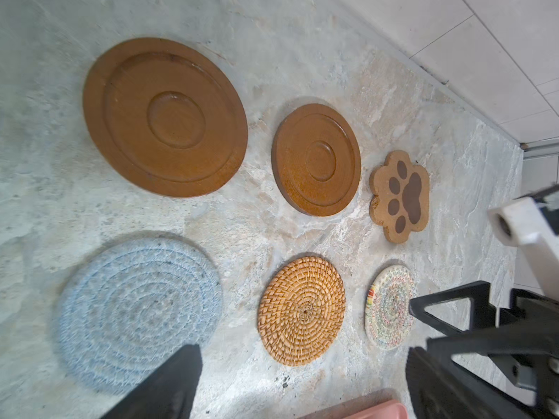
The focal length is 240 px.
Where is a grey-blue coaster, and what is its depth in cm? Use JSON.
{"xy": [140, 304], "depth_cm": 17.8}
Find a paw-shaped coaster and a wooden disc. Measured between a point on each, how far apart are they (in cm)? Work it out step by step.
Paw-shaped coaster: at (400, 182), depth ~ 32.7 cm
Wooden disc: at (161, 102), depth ~ 18.0 cm
Gap in the image plane ~ 24.1 cm
Depth gap = 32.7 - 18.0 = 14.7 cm
Distance = sqrt(gap in the image plane**2 + depth gap**2) = sqrt(24.1**2 + 14.7**2) = 28.2 cm
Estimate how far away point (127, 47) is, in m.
0.166
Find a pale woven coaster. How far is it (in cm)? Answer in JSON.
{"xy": [300, 314], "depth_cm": 25.4}
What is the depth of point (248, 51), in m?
0.221
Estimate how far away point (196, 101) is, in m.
0.192
